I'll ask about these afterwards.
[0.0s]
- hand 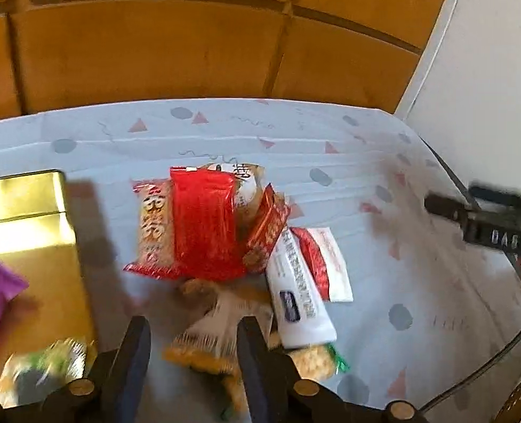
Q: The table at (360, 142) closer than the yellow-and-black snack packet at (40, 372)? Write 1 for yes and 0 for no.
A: 0
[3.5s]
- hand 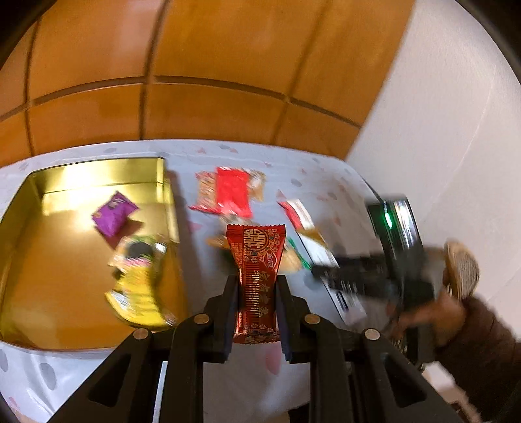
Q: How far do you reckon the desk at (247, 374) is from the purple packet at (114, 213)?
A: Approx. 25.0 centimetres.
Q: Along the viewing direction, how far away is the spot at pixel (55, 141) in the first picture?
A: Approx. 32.2 centimetres.
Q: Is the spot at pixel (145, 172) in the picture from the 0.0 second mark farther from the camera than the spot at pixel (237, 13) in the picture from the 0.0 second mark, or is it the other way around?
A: The spot at pixel (237, 13) in the picture from the 0.0 second mark.
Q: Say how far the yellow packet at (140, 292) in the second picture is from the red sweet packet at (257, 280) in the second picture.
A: Approx. 12.3 centimetres.
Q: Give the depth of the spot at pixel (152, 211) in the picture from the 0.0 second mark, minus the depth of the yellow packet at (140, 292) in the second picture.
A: 11.1 centimetres.
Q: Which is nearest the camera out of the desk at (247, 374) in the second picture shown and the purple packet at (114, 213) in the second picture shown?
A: The desk.
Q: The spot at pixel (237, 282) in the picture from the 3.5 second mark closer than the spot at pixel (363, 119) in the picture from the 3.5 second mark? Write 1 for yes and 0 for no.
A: 1
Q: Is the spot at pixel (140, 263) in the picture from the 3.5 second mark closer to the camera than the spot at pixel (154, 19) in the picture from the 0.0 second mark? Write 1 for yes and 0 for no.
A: 1
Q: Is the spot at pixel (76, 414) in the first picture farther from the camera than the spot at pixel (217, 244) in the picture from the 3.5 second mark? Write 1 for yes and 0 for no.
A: 0
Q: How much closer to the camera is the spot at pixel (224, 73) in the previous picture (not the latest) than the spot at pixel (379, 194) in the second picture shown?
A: 17.8 centimetres.
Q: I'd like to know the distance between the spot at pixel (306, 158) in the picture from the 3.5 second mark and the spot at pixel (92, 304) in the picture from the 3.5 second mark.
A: Approx. 64.2 centimetres.
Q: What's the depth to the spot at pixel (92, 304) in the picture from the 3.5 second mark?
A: Approx. 15.4 centimetres.
